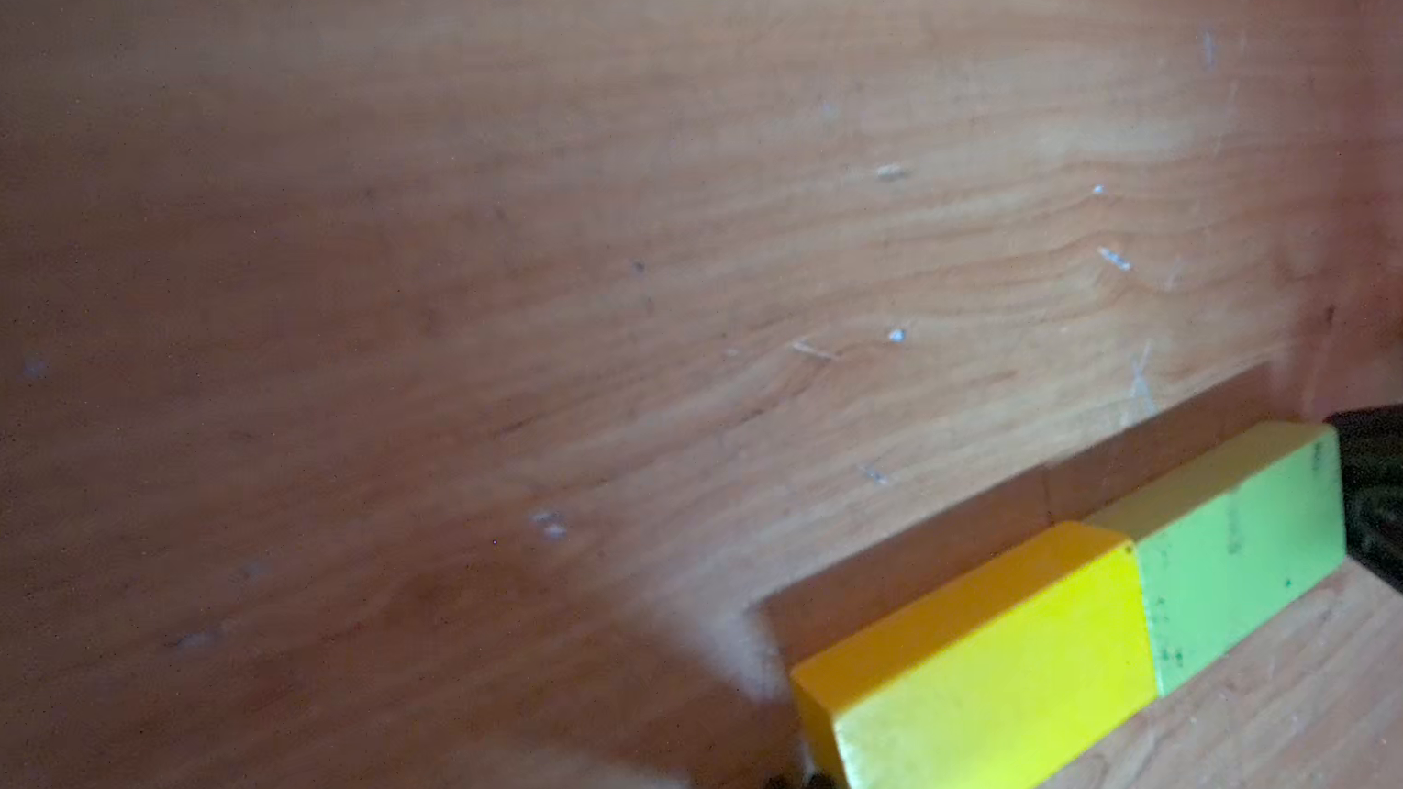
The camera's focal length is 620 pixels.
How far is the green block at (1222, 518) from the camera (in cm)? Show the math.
Actual span: about 3.0 cm
Opposite edges: (1192, 461), (1274, 613)
Apparent span = sqrt((1274 - 1192)^2 + (613 - 461)^2) = 173 px
Depth = focal length * actual span / apparent span = 620 * 3.0 / 173 = 10.8 cm
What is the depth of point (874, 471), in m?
0.091
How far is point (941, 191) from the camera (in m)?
0.091
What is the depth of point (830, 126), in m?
0.083
